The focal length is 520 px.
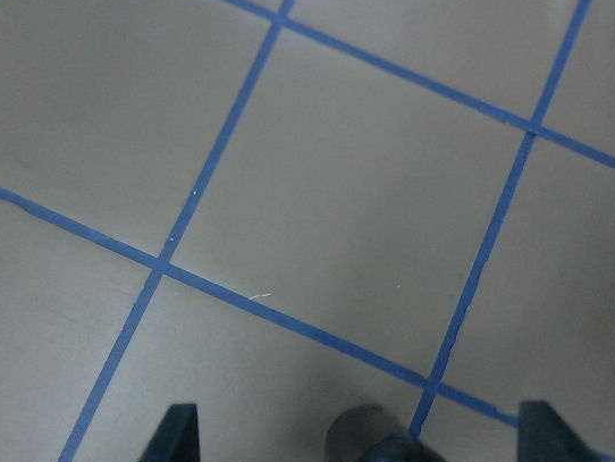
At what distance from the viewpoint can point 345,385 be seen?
16.59 inches

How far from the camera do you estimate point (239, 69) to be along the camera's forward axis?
0.459 m

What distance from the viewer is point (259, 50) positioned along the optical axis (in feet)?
1.515

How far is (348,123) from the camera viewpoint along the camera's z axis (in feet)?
1.487

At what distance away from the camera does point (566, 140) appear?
1.486 ft

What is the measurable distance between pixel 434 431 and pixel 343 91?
11.53 inches

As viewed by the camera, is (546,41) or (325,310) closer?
(325,310)

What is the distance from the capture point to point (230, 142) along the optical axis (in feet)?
1.474

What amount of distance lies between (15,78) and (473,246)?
41.9 cm

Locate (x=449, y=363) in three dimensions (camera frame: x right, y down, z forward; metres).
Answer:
(0.115, 0.107, 0.425)

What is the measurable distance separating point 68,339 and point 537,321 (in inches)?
14.98

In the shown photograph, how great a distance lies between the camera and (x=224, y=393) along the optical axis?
0.420 meters

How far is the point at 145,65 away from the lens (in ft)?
1.504

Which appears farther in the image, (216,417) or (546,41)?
(546,41)

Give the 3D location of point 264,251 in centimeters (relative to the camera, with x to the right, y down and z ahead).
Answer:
(-3.5, 1.7, 43.6)

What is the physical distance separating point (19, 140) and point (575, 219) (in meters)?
0.477

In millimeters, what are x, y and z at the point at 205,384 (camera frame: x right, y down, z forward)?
(-81, 122, 420)

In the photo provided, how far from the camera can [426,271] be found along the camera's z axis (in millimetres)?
435

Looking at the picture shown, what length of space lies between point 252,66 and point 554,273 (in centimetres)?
31.3

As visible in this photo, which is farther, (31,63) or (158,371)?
(31,63)

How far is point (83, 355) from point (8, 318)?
2.70 inches
